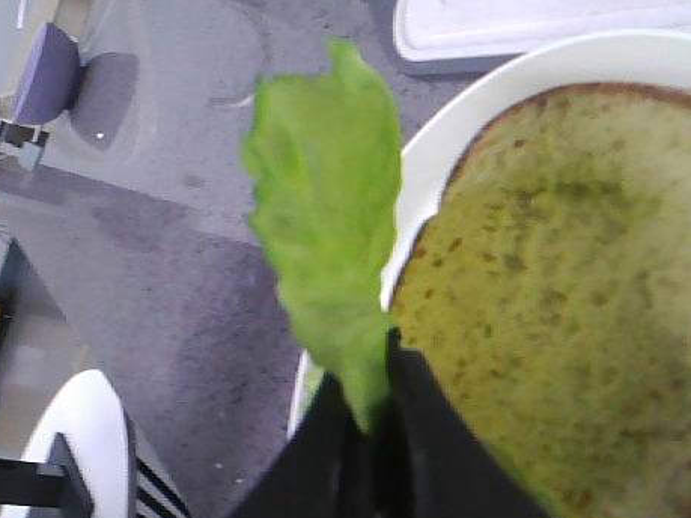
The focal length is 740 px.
Which one is closer to the lens, the leaf at (x=322, y=198) or pixel (x=684, y=386), in this image?

The leaf at (x=322, y=198).

